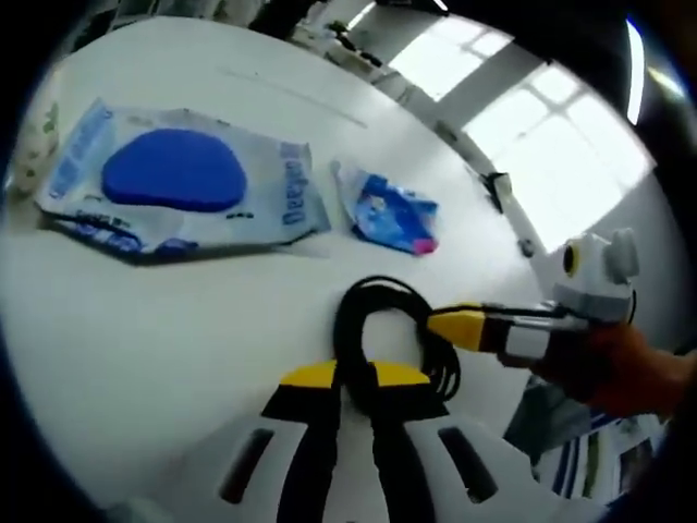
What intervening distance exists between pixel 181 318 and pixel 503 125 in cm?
302.8

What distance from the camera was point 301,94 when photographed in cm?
30.7

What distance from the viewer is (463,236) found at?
41.8cm

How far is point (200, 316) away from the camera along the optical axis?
3.82 inches

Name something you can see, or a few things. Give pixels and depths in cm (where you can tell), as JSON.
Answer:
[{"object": "white table", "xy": [131, 349]}, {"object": "smaller blue printed pouch", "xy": [391, 213], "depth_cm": 25.8}]

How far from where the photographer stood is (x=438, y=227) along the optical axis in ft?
1.155

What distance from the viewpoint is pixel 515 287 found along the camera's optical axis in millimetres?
578

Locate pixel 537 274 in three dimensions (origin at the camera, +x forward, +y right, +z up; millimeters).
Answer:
(1688, 1719, -121)

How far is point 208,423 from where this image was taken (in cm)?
7.2

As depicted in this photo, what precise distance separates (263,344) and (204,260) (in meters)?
0.058

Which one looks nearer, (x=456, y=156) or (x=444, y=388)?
(x=444, y=388)

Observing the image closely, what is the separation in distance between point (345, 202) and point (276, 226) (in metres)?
0.084

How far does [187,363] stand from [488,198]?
1.427m

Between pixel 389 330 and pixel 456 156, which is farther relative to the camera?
pixel 456 156

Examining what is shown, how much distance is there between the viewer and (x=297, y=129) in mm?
241

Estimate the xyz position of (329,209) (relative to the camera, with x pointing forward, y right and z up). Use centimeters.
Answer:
(20.3, -2.3, 4.6)

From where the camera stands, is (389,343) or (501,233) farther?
(501,233)

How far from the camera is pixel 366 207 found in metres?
0.226
